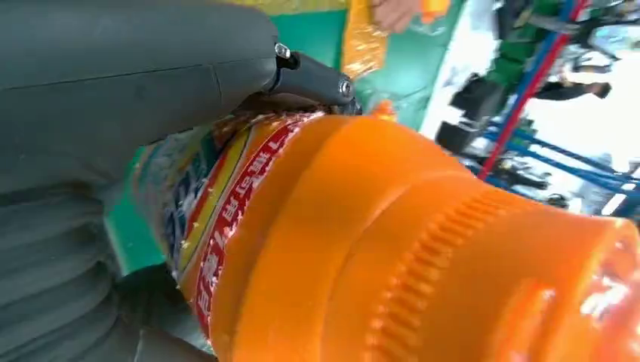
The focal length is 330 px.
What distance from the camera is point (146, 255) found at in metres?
0.37

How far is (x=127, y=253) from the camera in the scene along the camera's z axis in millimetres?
355

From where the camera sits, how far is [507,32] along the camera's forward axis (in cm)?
91.1

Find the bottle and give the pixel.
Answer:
(392, 249)

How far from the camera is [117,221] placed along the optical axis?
1.073ft
